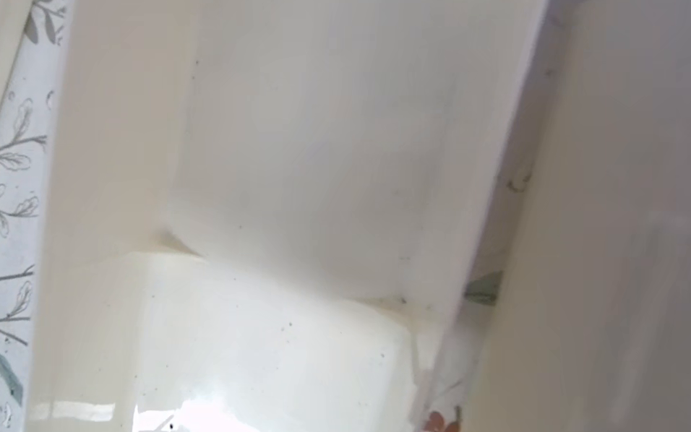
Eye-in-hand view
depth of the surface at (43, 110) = 0.159 m
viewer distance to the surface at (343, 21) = 0.145 m
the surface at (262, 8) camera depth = 0.146 m
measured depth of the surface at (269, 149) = 0.147 m
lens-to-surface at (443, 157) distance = 0.147 m
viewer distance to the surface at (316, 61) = 0.146 m
